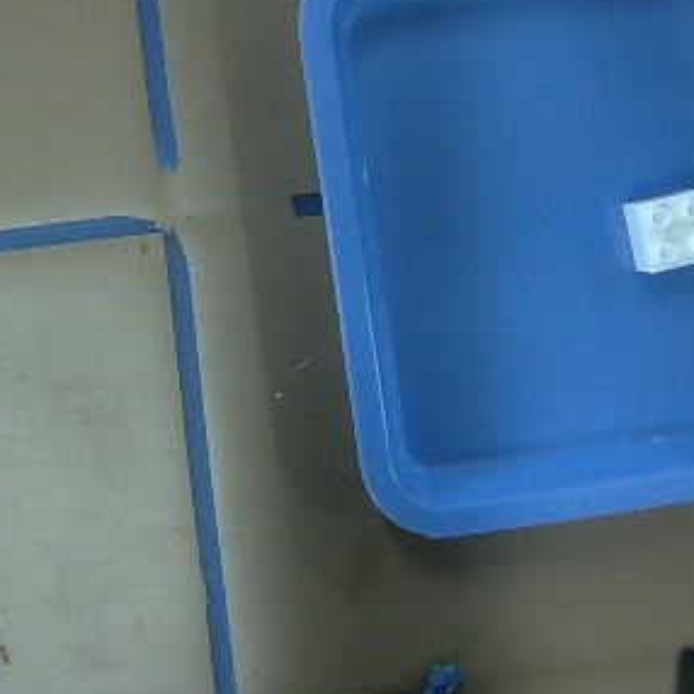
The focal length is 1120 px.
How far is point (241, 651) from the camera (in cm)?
52.9
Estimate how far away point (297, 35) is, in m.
0.52
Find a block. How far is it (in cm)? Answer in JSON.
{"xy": [673, 224], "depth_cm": 50.1}
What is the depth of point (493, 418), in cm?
52.4
